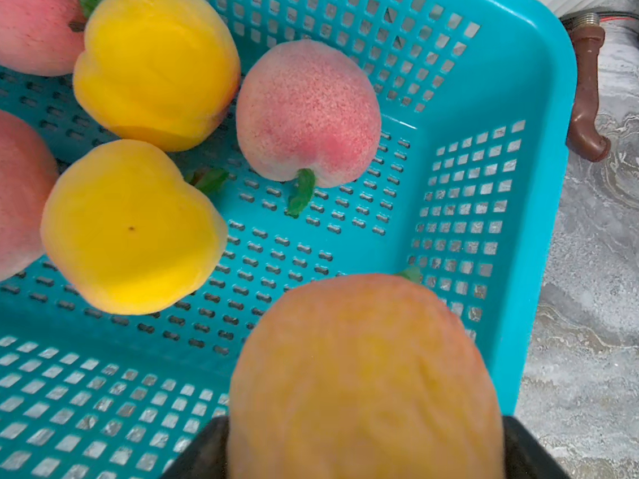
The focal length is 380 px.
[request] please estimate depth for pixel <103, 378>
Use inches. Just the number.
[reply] 8.5
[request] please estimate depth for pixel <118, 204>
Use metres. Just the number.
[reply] 0.179
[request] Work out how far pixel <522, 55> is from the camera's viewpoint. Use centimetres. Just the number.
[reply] 18.0
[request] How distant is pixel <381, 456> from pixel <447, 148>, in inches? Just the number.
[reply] 8.3
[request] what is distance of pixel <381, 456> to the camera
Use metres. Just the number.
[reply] 0.070
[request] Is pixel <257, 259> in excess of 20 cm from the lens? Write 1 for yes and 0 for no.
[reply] 1
